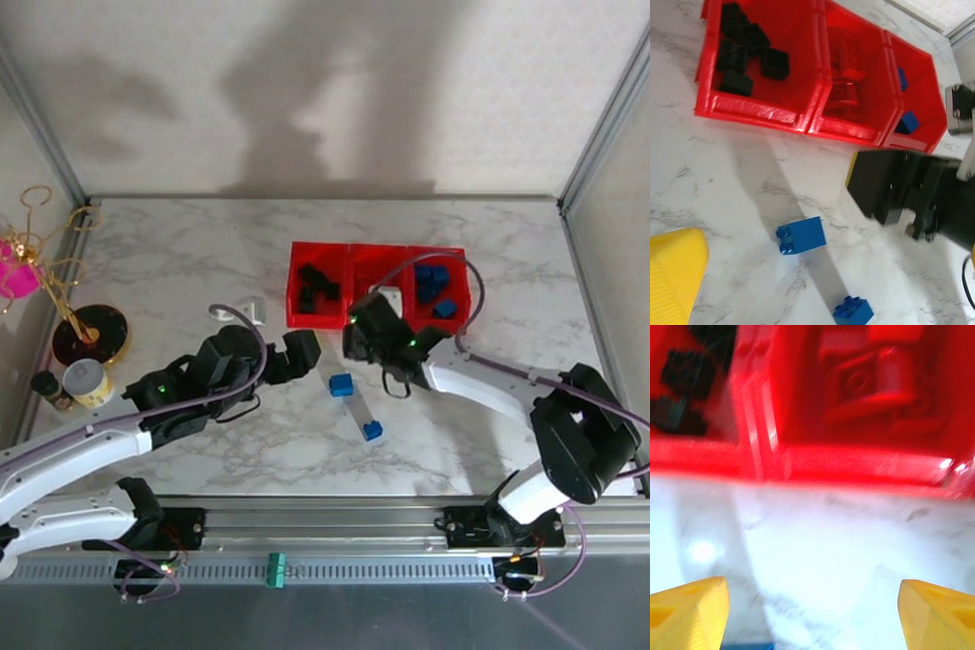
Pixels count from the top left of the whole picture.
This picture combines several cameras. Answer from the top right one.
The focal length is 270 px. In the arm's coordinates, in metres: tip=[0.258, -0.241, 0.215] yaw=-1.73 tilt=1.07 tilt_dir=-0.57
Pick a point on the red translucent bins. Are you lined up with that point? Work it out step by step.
Red translucent bins: pixel (750, 111)
Where the gripper would land if lowered vertically: (711, 262)
Error right in the image ≈ 0.002 m
Error up in the image ≈ 0.149 m
Image right, in the arm's axes = (cos(yaw), sin(yaw)) = (cos(-1.73), sin(-1.73)) = (-0.159, -0.987)
Image up, in the arm's axes = (-sin(yaw), cos(yaw)) = (0.987, -0.159)
Move = error right × image right + error up × image up = 0.002 × (-0.159, -0.987) + 0.149 × (0.987, -0.159) = (0.147, -0.026) m
Goal = tip + move = (0.258, -0.241) + (0.147, -0.026) = (0.405, -0.267) m
Length of the move = √(0.147² + (-0.026)²) = 0.149 m
Lined up (within 0.02 m)? 0.149 ≥ 0.02, so no
